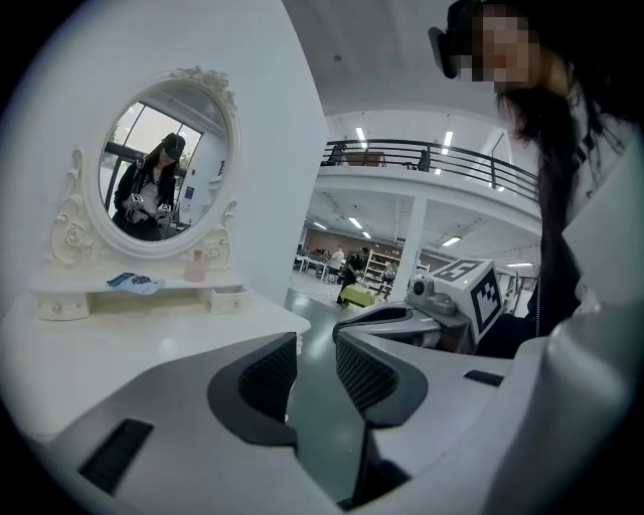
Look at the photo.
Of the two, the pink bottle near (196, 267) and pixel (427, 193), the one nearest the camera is the pink bottle near (196, 267).
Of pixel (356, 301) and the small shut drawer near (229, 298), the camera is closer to the small shut drawer near (229, 298).
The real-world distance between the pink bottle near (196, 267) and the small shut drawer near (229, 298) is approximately 16 centimeters.
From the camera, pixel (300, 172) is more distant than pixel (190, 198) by 47 centimeters.
